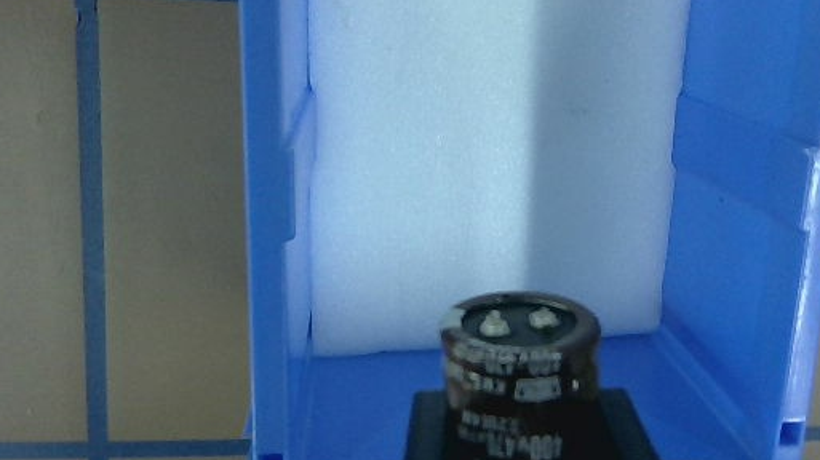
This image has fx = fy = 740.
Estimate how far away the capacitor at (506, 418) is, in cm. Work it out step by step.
Real span ≈ 2.7 cm
Edges: (448, 418), (590, 418)
Span in pixels = 590 - 448 = 142 px
Depth = focal length * real span / span in pixels = 740 * 2.7 / 142 = 14.1 cm
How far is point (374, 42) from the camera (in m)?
0.344
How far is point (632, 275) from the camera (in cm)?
39.3
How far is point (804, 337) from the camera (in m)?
0.289
